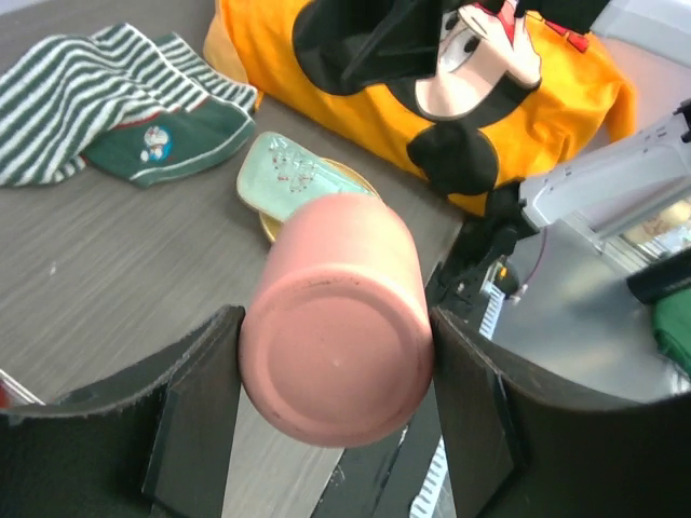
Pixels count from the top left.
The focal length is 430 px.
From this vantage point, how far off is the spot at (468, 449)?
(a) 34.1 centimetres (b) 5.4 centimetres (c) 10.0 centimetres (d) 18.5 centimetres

(c)

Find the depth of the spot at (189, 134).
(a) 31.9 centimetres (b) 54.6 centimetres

(b)

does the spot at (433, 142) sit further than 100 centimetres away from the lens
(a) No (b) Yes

(a)

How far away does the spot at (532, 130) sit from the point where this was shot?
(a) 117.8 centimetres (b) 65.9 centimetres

(b)

